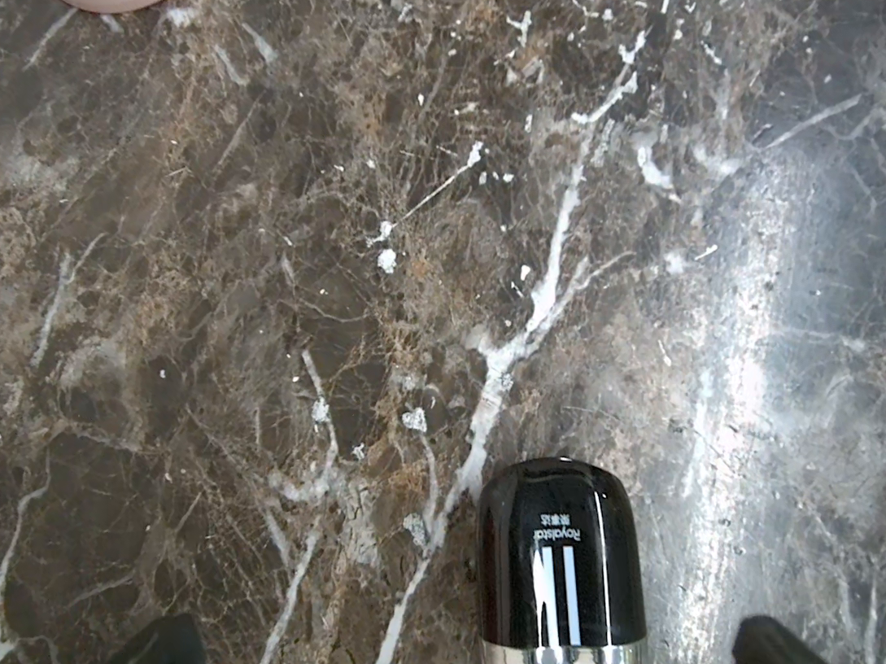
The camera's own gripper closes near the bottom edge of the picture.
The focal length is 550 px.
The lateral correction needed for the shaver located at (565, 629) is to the right.
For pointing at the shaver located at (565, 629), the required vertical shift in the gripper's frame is down.
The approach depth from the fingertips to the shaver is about 53 mm.
